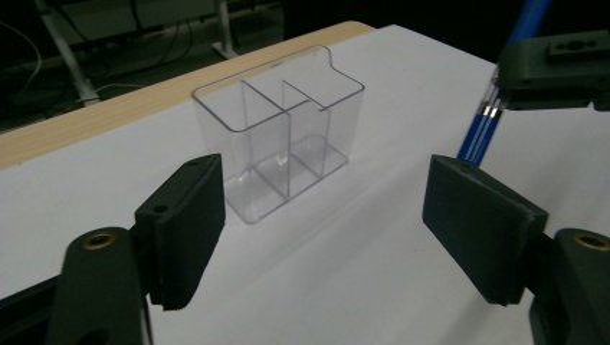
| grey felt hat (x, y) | not in this picture |
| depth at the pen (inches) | 6.2 |
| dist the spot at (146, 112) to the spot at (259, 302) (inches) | 11.9 |
